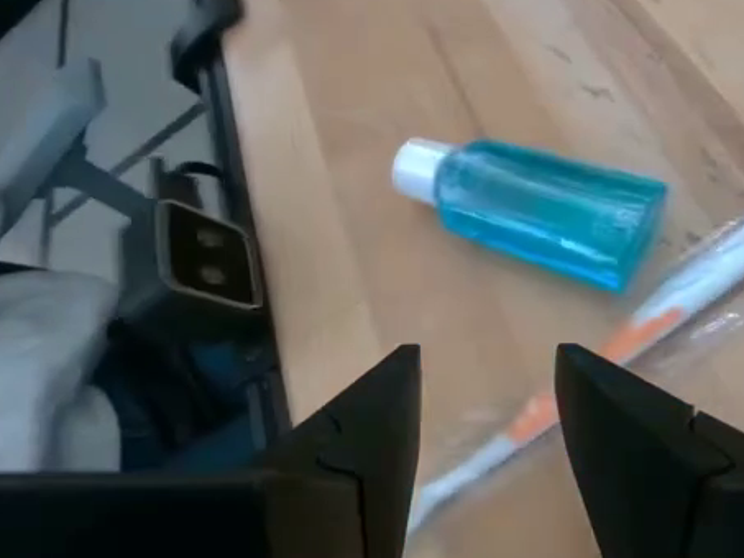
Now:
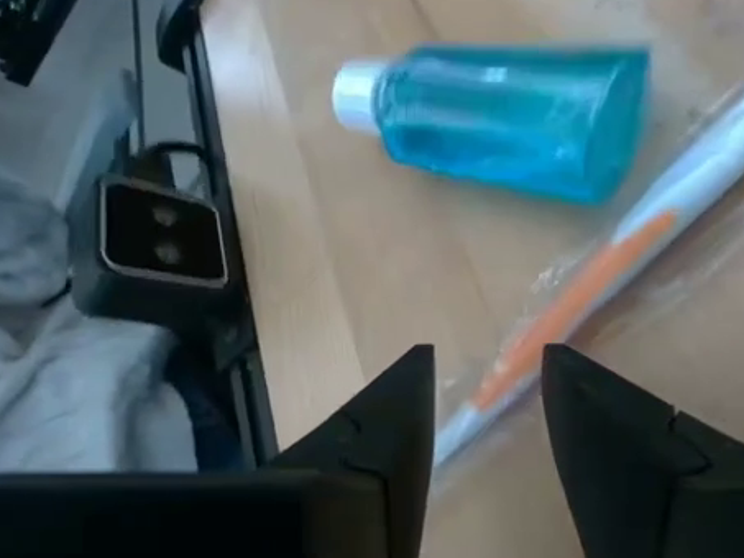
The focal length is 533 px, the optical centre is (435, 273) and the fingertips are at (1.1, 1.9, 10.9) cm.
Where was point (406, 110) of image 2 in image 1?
[469, 195]
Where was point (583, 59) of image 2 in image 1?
[624, 186]
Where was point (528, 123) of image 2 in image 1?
[577, 227]
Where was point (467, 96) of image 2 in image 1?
[526, 195]
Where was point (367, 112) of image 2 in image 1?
[427, 187]
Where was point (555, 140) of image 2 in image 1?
[599, 243]
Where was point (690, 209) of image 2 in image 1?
[692, 309]
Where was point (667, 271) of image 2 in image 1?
[669, 349]
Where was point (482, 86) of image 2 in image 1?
[540, 190]
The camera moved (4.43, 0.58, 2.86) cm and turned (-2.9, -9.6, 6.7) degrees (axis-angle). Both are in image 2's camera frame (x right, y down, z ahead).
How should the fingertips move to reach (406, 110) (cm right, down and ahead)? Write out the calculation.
Same point in image 1: (469, 195)
Lens distortion: small
With the camera's turn undone = (469, 195) rotated by (2.9, 9.6, -6.7) degrees = (550, 156)
Shift in x = 550 - 406 = 144 px
Pixels from centre = 550 - 435 = 115 px
Depth = (focal length × move right - pixels from centre × move ahead) / shift = (533 × 4.43 - 115 × 2.86) / 144 = (2361.19 - 328.9) / 144 = 2032.29 / 144 = 14.1 cm
Right of the camera = (x - centre x) × depth / focal length = (406 - 435) × 14.1 / 533 = -0.8 cm
Down from the camera = (y - centre y) × depth / focal length = (110 - 273) × 14.1 / 533 = -4.3 cm
Offset = (right, down, depth) - fingertips = (-0.8, -4.3, 14.1) - (1.1, 1.9, 10.9) = (-1.9, -6.2, 3.2) cm
If I closed now, would that point be between the fingertips? no
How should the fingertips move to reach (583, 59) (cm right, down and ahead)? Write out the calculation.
Same point in image 1: (624, 186)
Lens distortion: small
With the camera's turn undone = (624, 186) rotated by (2.9, 9.6, -6.7) degrees = (720, 121)
Shift in x = 720 - 583 = 137 px
Pixels from centre = 720 - 435 = 285 px
Depth = (focal length × move right - pixels from centre × move ahead) / shift = (533 × 4.43 - 285 × 2.86) / 137 = (2361.19 - 815.1) / 137 = 1546.09 / 137 = 11.3 cm
Right of the camera = (x - centre x) × depth / focal length = (583 - 435) × 11.3 / 533 = 3.1 cm
Down from the camera = (y - centre y) × depth / focal length = (59 - 273) × 11.3 / 533 = -4.5 cm
Offset = (right, down, depth) - fingertips = (3.1, -4.5, 11.3) - (1.1, 1.9, 10.9) = (2.0, -6.4, 0.4) cm
If I closed now, would that point be between the fingertips? no
